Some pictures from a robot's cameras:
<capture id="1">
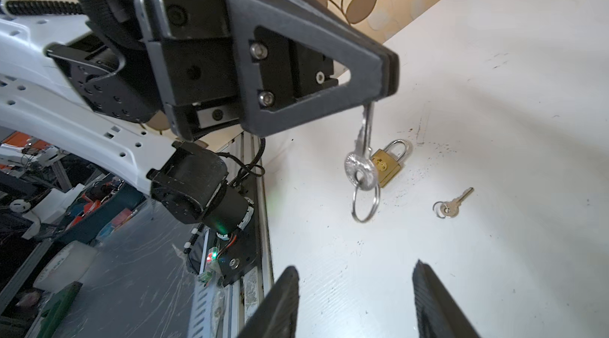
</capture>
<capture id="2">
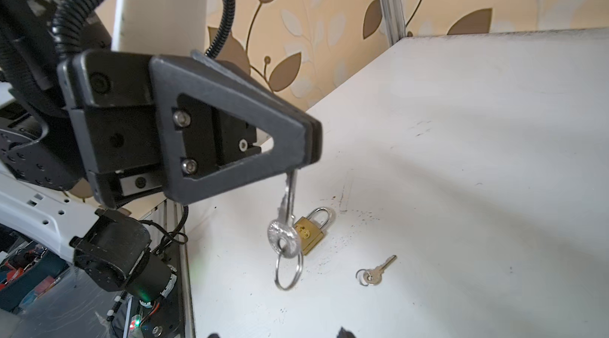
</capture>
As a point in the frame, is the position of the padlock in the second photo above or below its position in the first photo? below
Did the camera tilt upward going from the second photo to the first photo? no
